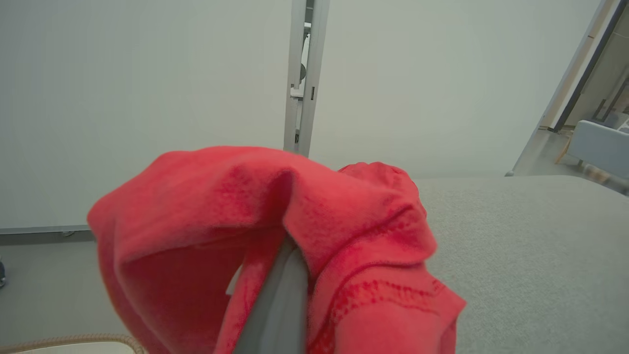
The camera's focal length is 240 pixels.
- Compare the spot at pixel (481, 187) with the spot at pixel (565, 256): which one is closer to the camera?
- The spot at pixel (565, 256) is nearer the lens.
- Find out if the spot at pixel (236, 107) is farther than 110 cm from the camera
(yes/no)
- No
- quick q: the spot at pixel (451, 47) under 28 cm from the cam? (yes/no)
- No
